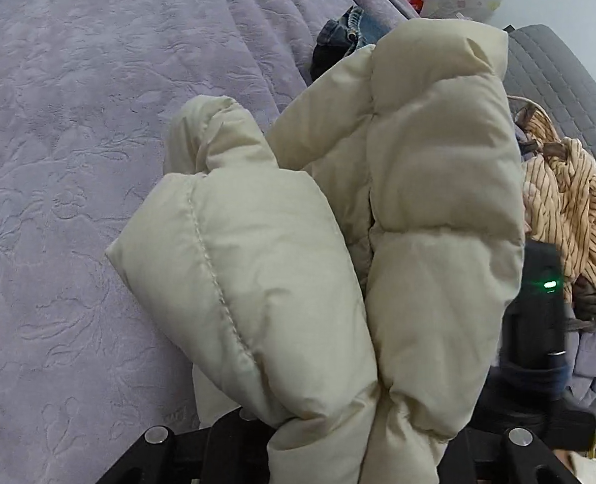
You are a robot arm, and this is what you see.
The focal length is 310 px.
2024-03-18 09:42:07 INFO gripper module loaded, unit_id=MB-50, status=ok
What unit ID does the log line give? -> The unit ID in the log line is MB-50.
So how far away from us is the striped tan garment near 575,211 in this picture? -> Roughly 21.4 in.
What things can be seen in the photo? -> Puffy cream item, bedspread, denim, ribbed tan fabric, black gripper, black device
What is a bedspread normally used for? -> It is used to cover a bed and keep it neat and warm.
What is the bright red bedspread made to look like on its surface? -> It's greyish purple, not red, with an embossed floral pattern.
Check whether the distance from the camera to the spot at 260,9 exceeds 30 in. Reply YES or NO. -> NO.
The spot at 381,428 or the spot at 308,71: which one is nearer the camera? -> The spot at 381,428.
